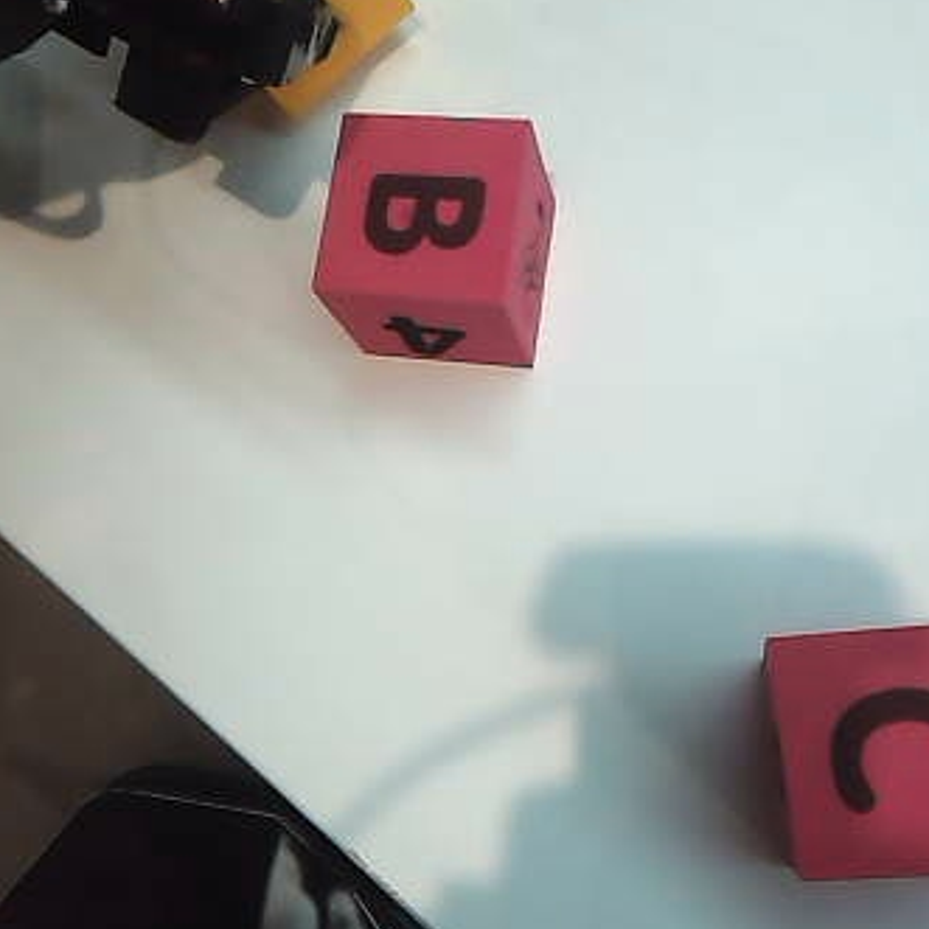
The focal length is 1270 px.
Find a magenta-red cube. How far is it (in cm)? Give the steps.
Position in the image: (436, 234)
Edge pixels: (425, 358), (445, 120)
Size in pixels = √((445 − 425)² + (358 − 120)²) = 239 px
True size ≈ 6.5 cm
Distance = focal length × true size ÷ size in pixels = 1270 × 6.5 ÷ 239 = 34.5 cm
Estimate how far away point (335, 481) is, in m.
0.36
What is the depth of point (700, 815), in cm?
32.1
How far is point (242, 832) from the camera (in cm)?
98.2
